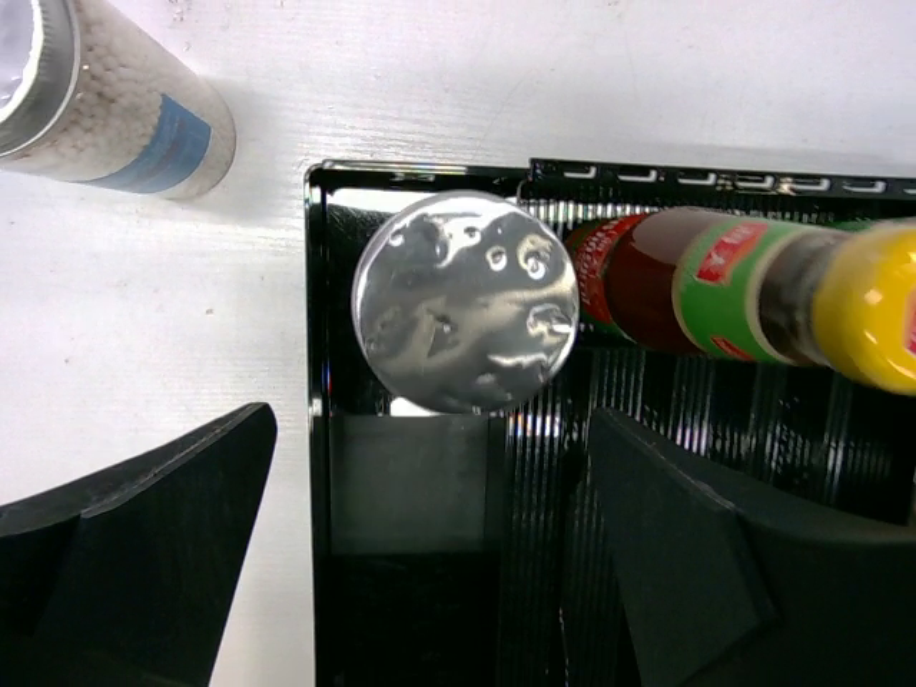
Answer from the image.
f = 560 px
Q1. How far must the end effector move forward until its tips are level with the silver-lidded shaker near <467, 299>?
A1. 1.6 centimeters

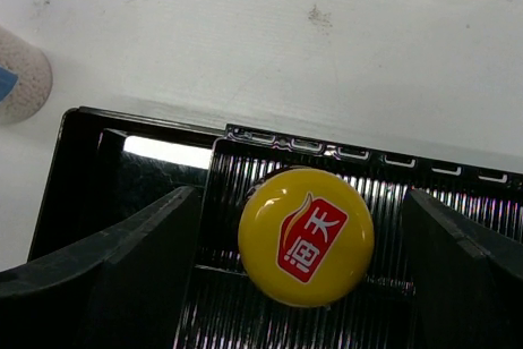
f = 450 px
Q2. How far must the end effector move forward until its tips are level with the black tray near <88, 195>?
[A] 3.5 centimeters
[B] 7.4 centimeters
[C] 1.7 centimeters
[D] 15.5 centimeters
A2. B

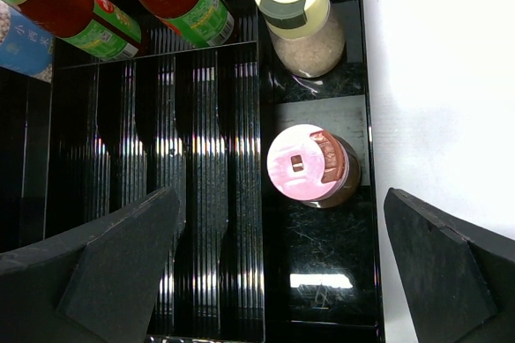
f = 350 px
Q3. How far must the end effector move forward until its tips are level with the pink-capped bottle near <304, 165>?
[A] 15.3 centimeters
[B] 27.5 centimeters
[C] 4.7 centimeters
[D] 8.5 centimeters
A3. C

